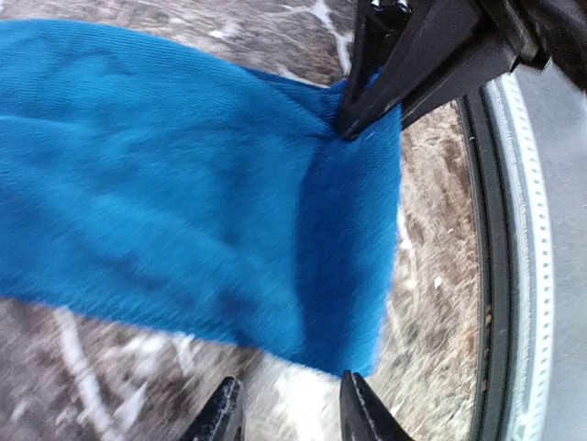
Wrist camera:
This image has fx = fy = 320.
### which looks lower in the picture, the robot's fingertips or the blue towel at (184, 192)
the robot's fingertips

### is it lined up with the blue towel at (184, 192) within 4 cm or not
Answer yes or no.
no

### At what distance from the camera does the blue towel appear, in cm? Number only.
12.3

